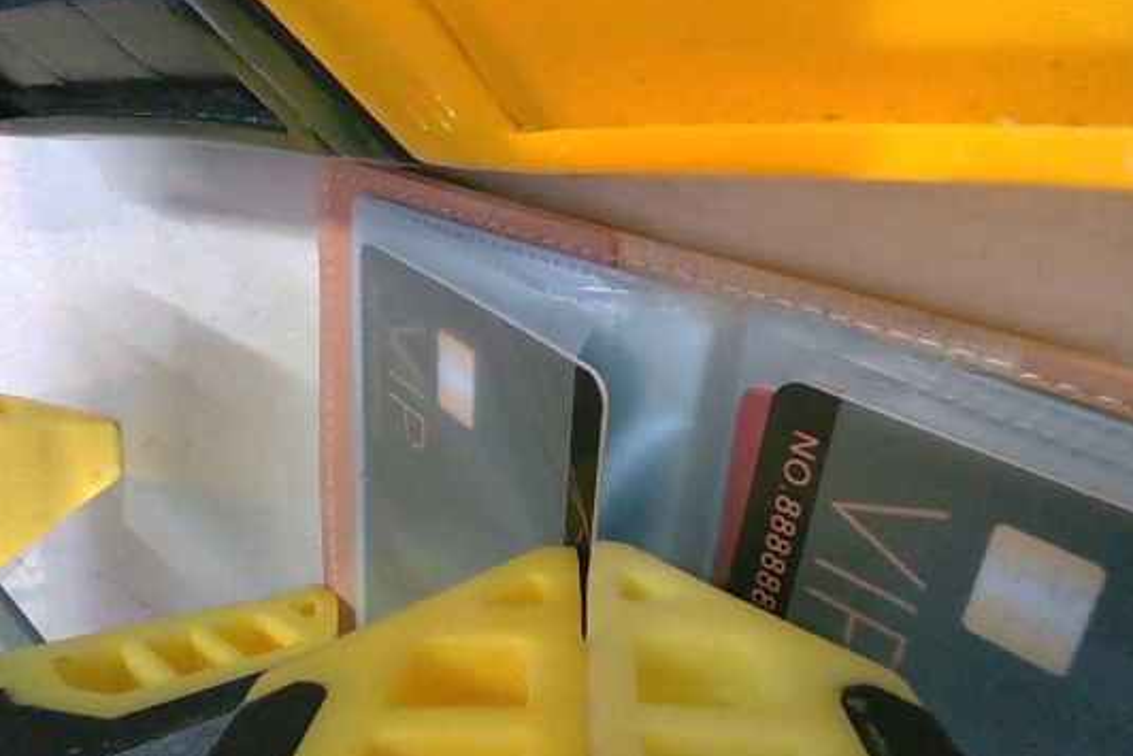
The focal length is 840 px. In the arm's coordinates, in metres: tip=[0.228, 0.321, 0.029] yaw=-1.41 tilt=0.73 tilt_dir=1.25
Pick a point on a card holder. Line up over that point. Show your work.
Card holder: pixel (339, 399)
Where the gripper would land: (635, 561)
Offset right in the image ≈ -0.067 m
Offset up in the image ≈ 0.007 m
Image right, in the arm's axes = (cos(yaw), sin(yaw)) = (cos(-1.41), sin(-1.41)) = (0.160, -0.987)
Image up, in the arm's axes = (-sin(yaw), cos(yaw)) = (0.987, 0.160)
Move = offset right × image right + offset up × image up = -0.067 × (0.160, -0.987) + 0.007 × (0.987, 0.160) = (-0.004, 0.067) m
Goal = tip + move = (0.228, 0.321) + (-0.004, 0.067) = (0.224, 0.388) m
Length of the move = √((-0.004)² + 0.067²) = 0.067 m
Already lined up (within 0.02 m)? 0.067 ≥ 0.02, so no
